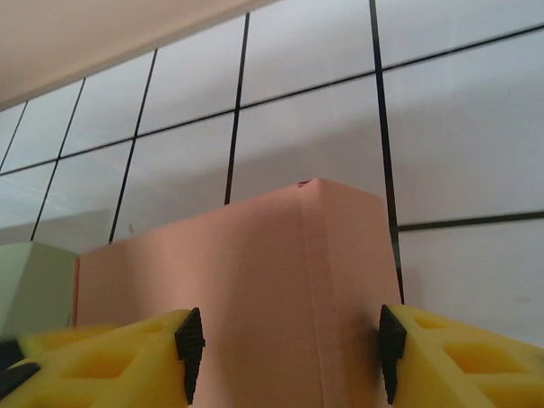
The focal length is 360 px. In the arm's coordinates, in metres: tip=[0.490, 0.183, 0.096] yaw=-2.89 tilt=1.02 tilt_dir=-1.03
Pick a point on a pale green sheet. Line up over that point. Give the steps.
Pale green sheet: pixel (30, 287)
Where the gripper would land: (305, 332)
Error right in the image ≈ -0.201 m
Error up in the image ≈ 0.045 m
Image right, in the arm's axes = (cos(yaw), sin(yaw)) = (cos(-2.89), sin(-2.89)) = (-0.969, -0.249)
Image up, in the arm's axes = (-sin(yaw), cos(yaw)) = (0.249, -0.969)
Move = error right · image right + error up · image up = -0.201 · (-0.969, -0.249) + 0.045 · (0.249, -0.969) = (0.206, 0.006) m
Target = tip + move = (0.490, 0.183) + (0.206, 0.006) = (0.696, 0.189) m
Length of the move = √(0.206² + 0.006²) = 0.206 m
Lined up before moving (within 0.02 m)? 0.206 ≥ 0.02, so no
